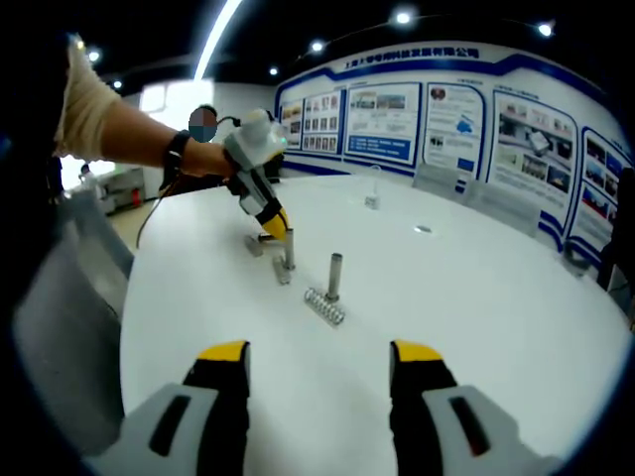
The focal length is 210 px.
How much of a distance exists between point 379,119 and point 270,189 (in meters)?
2.56

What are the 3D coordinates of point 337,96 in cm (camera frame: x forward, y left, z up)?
(262.6, -26.9, 229.5)

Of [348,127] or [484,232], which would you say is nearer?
[484,232]

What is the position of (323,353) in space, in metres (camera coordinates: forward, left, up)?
(0.168, -0.003, -0.096)

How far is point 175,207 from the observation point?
1.702ft

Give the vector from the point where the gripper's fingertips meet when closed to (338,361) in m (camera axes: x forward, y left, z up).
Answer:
(0.035, -0.012, -0.039)

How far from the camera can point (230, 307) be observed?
0.21m

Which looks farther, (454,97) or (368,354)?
(454,97)

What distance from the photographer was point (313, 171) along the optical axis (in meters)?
3.63

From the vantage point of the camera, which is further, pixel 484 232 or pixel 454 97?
pixel 454 97

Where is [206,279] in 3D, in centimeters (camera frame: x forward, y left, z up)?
(24.6, 15.1, -4.5)

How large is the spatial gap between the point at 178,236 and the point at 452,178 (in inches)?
80.63

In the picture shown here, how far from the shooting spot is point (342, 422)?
109 millimetres

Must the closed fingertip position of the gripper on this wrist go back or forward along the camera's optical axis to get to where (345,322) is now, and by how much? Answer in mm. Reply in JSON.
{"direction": "forward", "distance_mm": 78}

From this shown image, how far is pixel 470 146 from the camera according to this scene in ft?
4.80

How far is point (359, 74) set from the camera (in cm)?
218.1

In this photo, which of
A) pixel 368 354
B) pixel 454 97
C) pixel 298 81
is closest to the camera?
pixel 368 354

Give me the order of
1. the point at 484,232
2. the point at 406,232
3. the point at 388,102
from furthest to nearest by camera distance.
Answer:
the point at 388,102 > the point at 484,232 > the point at 406,232

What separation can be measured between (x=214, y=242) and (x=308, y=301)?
21.8 centimetres

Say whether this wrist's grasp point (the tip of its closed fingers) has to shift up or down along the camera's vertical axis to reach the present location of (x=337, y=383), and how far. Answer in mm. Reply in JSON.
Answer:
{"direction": "down", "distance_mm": 49}

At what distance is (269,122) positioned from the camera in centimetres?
23.3

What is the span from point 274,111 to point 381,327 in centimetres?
537.2

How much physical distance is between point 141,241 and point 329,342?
42.3cm

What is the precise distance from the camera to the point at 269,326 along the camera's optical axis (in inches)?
7.51

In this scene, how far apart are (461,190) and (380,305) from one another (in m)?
2.09

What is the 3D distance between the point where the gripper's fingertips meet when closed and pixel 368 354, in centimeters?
6.9

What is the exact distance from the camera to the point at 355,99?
94.47 inches
